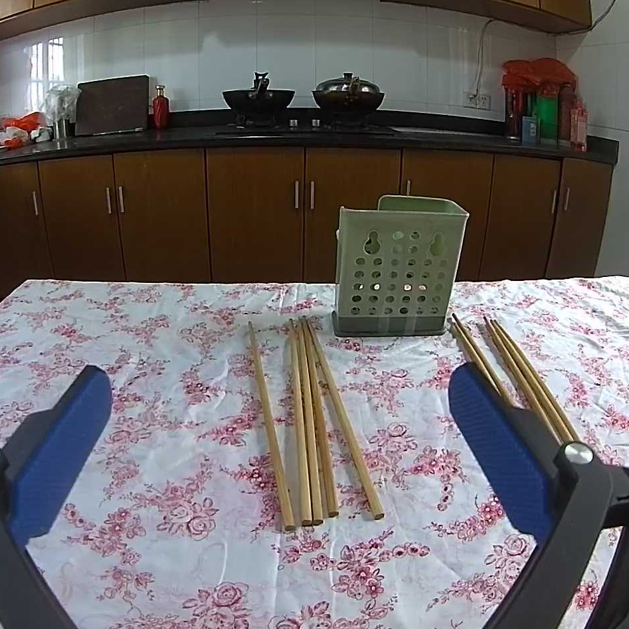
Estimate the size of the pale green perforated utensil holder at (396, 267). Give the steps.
True size ≈ 15.7 cm
Opposite edges: (396, 336), (404, 195)
Size in the image = √((404 - 396)² + (336 - 195)²) = 141 px
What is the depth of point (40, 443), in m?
0.072
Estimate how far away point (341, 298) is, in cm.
42.5
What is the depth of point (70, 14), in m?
1.650
